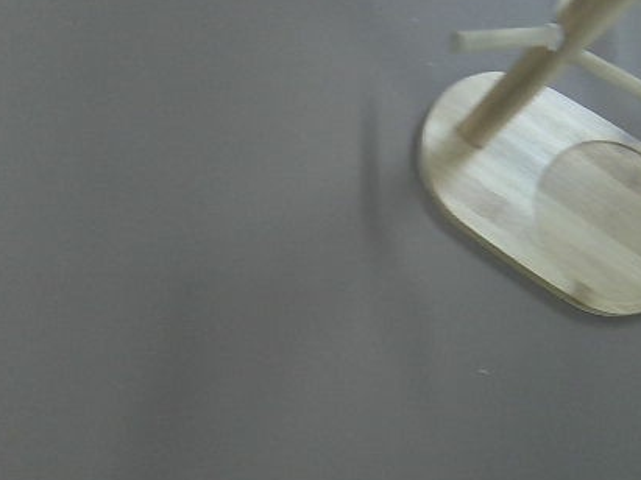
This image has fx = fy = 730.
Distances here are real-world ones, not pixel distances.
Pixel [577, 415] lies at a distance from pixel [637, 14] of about 32.8 centimeters.
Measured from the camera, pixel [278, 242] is 45.9 centimeters away.
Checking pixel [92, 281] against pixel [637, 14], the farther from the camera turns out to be pixel [637, 14].
